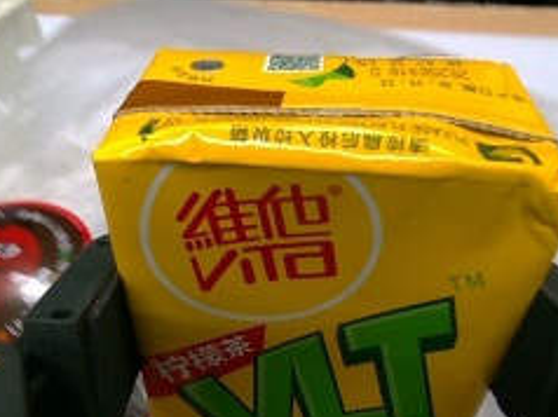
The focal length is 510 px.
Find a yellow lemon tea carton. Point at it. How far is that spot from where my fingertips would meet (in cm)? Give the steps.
Where the fingertips would meet: pixel (297, 273), depth ≈ 11.2 cm
Yellow lemon tea carton: pixel (324, 279), depth ≈ 6.9 cm
Forward = object depth − fingertip depth = 6.9 − 11.2 = -4.3 cm
Right of the fingertips ≈ 0.0 cm
Down from the fingertips ≈ -0.2 cm
Distance = √(forward² + right² + down²) = √((-4.3)² + 0.0² + (-0.2)²) = 4.3 cm
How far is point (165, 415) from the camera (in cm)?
9.0
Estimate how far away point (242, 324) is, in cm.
7.5
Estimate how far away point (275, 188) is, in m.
0.061
